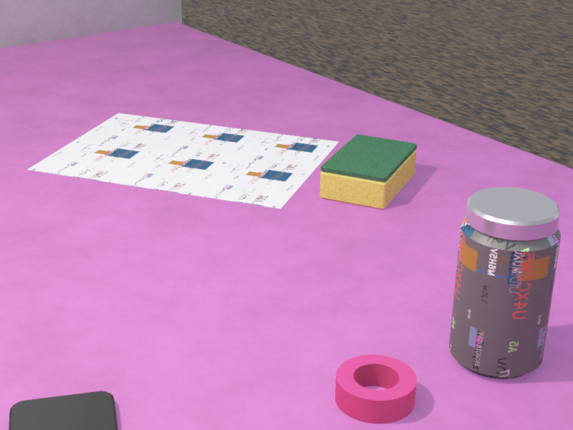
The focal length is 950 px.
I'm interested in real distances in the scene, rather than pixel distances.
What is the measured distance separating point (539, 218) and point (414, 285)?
19.5 centimetres

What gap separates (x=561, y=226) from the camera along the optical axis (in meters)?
0.93

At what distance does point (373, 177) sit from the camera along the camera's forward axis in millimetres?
951

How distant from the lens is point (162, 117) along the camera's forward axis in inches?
47.85

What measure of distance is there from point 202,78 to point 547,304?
81.2 cm

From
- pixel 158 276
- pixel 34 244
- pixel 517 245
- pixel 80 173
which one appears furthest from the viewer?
pixel 80 173

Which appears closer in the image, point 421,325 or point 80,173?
point 421,325

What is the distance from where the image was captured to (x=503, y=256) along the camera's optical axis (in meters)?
0.65

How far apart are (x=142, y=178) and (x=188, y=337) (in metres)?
0.33

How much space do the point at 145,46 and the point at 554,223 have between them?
3.351 feet

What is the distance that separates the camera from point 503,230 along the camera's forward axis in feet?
2.10

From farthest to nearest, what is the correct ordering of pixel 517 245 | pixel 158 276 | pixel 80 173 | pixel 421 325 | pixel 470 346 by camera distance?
pixel 80 173, pixel 158 276, pixel 421 325, pixel 470 346, pixel 517 245

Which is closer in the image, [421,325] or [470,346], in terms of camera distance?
[470,346]

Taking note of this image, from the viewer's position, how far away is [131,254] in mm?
865

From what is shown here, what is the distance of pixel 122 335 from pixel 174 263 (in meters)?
0.12

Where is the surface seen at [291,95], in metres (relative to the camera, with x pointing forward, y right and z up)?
(1.308, 0.007, 0.164)

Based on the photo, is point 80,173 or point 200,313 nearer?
point 200,313

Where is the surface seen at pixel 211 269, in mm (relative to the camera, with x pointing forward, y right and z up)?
(840, -66, -49)

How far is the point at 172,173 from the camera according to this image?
3.421ft

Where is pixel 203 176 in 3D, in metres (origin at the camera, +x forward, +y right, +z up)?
(1.036, -0.091, 0.042)

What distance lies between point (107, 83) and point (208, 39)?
0.29m

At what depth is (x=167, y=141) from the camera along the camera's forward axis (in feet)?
3.73

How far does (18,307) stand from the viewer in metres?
0.78
